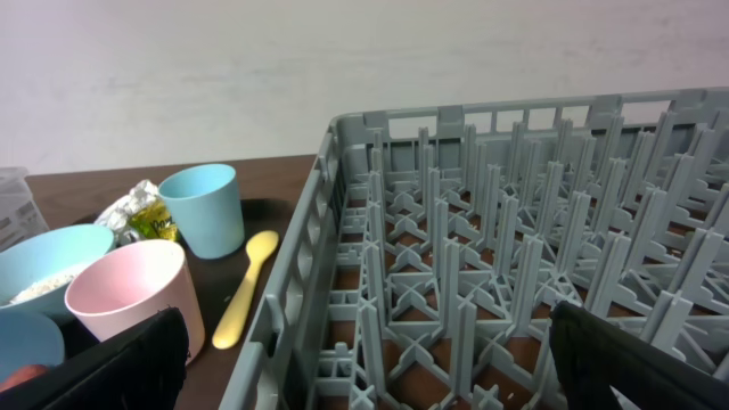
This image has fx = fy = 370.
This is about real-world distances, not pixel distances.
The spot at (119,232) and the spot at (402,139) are 13.6 inches apart.
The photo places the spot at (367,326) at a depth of 8.4 inches.
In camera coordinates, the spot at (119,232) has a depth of 15.5 inches.
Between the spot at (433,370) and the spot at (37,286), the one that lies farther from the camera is the spot at (37,286).
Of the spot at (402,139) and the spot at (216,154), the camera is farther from the spot at (216,154).
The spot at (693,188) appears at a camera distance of 15.8 inches.
